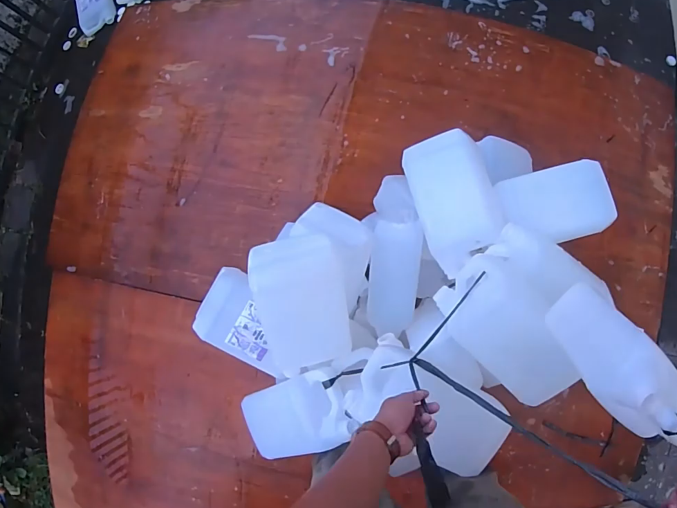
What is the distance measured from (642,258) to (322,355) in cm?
117.7

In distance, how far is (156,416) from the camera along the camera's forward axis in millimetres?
1454

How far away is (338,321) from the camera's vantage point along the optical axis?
868 mm

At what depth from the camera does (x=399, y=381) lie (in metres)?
0.741

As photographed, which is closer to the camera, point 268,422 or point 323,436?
point 323,436

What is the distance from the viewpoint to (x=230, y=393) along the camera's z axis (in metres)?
1.390

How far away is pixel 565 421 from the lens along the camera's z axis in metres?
1.224

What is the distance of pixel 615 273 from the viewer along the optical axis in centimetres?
125.2

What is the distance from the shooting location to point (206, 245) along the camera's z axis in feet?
4.715

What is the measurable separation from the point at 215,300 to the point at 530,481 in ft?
4.003

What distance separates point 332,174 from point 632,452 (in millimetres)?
1524

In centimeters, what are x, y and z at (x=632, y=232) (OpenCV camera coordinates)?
(103.3, -11.0, 125.3)

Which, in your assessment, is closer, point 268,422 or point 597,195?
point 597,195

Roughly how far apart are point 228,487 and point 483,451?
103.3 centimetres

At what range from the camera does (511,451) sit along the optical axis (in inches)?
49.73

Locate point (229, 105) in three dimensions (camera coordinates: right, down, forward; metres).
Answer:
(-0.414, -0.548, 1.468)

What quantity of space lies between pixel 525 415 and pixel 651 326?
59.1 centimetres

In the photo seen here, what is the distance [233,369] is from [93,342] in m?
0.682

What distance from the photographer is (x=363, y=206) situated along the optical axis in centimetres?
135.2

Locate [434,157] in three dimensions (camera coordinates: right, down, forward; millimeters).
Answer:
(209, -221, 929)
